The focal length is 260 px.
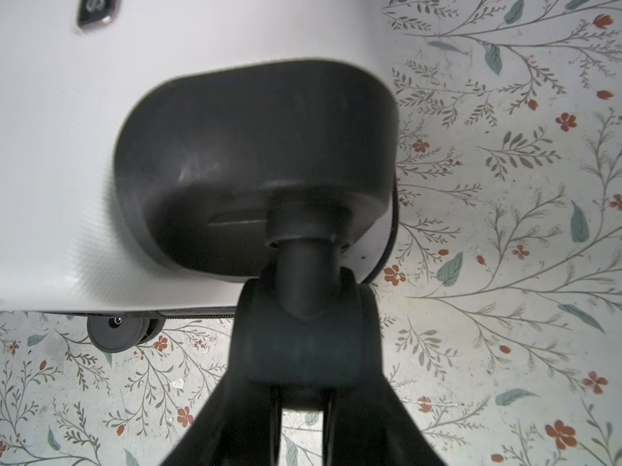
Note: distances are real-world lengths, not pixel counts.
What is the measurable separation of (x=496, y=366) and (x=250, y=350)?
0.801 feet

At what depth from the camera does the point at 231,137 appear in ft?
0.205

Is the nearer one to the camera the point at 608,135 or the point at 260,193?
the point at 260,193

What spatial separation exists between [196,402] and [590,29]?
0.521 metres

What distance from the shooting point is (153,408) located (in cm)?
27.6

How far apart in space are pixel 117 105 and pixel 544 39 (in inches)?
14.80

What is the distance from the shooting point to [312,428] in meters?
0.244

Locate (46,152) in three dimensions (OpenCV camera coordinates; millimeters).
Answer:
(-80, -23, 77)

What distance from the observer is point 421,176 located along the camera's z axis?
264 mm

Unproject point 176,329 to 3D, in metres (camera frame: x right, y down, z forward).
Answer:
(-0.149, 0.099, 0.286)

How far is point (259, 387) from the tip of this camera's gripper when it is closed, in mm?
31

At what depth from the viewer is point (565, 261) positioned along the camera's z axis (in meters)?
0.228

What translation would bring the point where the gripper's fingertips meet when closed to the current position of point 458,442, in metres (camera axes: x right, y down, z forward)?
(0.125, 0.113, 0.126)

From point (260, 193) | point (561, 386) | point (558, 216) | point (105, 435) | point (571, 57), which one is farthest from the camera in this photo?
point (105, 435)

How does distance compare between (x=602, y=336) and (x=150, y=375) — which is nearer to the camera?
(x=602, y=336)

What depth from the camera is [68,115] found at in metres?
0.077

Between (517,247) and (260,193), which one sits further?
(517,247)

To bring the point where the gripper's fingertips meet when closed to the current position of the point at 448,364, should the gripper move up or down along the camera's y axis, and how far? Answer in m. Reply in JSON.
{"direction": "down", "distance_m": 0.059}

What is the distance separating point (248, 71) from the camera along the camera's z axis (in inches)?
2.47

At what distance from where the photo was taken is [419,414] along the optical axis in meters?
0.230

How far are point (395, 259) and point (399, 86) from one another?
17.8 cm

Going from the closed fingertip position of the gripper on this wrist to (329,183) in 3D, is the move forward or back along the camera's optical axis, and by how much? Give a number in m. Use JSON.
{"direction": "back", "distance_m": 0.034}

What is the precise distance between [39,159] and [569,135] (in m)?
0.367

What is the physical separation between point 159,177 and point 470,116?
297mm

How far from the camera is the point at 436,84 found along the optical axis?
0.277 meters

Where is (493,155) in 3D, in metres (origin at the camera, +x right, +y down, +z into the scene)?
(0.176, -0.071, 0.254)

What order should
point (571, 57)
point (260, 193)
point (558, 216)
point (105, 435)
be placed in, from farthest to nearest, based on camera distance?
point (105, 435) > point (571, 57) > point (558, 216) > point (260, 193)
